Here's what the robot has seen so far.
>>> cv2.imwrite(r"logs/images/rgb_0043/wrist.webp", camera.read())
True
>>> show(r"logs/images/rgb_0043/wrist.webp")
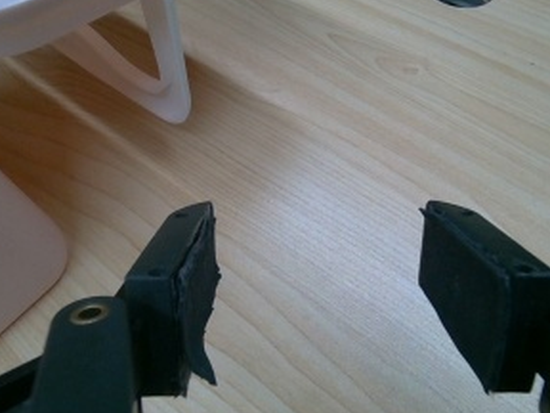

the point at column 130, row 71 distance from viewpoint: 240 millimeters.
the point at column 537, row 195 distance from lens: 210 millimeters.
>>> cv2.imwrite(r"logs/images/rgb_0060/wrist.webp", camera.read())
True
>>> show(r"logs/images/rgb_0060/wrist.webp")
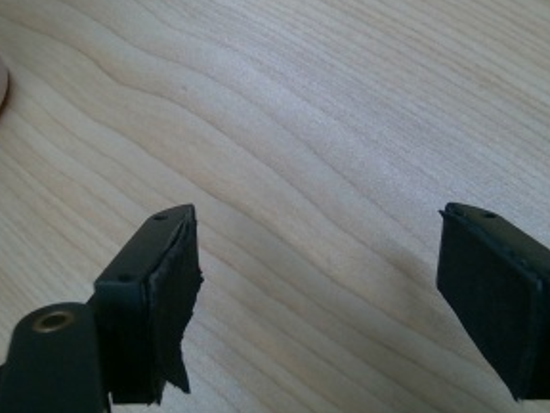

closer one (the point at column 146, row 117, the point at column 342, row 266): The point at column 342, row 266.
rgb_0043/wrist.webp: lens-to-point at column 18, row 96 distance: 269 millimeters.
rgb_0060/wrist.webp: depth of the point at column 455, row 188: 120 millimeters.
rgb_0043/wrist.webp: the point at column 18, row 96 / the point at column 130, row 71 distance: 87 millimeters.
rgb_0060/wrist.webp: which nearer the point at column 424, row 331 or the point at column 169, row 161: The point at column 424, row 331.
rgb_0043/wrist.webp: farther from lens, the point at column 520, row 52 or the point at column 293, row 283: The point at column 520, row 52.
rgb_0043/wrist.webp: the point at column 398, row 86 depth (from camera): 252 millimeters.
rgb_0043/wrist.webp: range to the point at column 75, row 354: 58 millimeters.
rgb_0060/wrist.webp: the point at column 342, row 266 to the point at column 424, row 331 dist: 28 millimeters.
